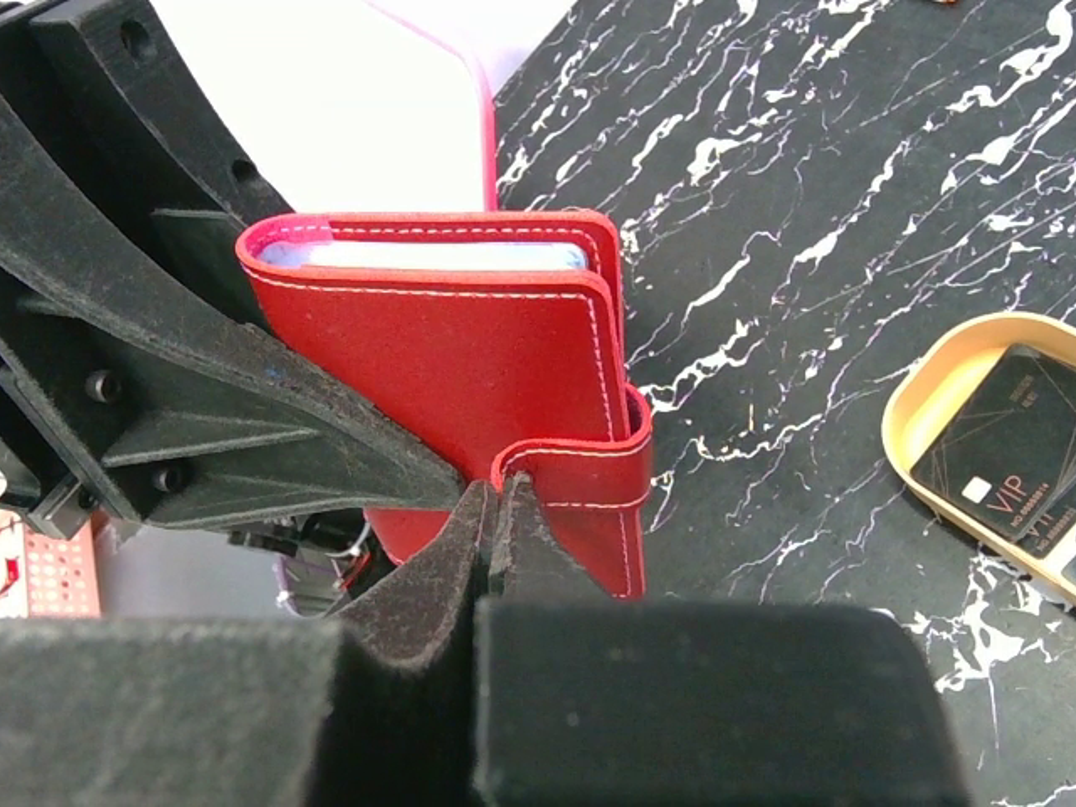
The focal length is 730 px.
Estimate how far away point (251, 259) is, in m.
0.137
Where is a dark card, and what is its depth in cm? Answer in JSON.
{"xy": [1014, 446], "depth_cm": 35.3}
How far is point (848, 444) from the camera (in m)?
0.415
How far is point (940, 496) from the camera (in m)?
0.363
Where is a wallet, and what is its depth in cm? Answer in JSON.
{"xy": [479, 352], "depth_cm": 13.6}
